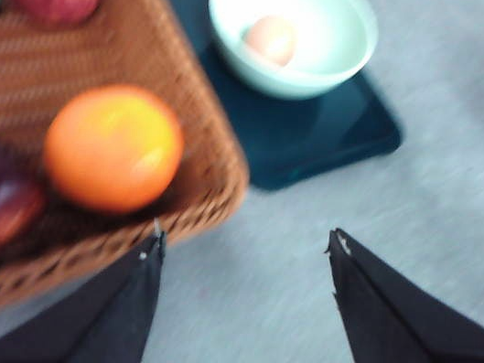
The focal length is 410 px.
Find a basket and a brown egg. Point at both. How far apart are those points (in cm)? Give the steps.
Basket: at (15, 69), depth ≈ 29.8 cm
Brown egg: at (271, 37), depth ≈ 36.6 cm
Difference in the image plane ≈ 19.0 cm
Depth difference = 36.6 − 29.8 = 6.8 cm
Distance = √(difference in the image plane² + depth difference²) = √(19.0² + 6.8²) = 20.2 cm
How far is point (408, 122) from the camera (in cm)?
39.9
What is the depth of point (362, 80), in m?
0.404
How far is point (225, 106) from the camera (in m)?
0.345
